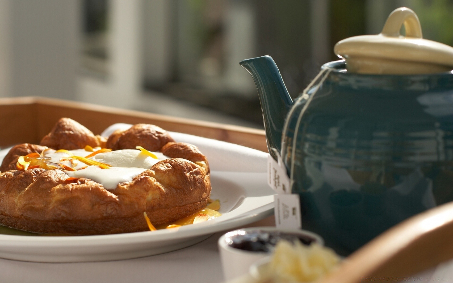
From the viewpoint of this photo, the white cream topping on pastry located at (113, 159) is 67.3 centimeters away.
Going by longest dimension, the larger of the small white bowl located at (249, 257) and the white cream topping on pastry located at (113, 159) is the white cream topping on pastry.
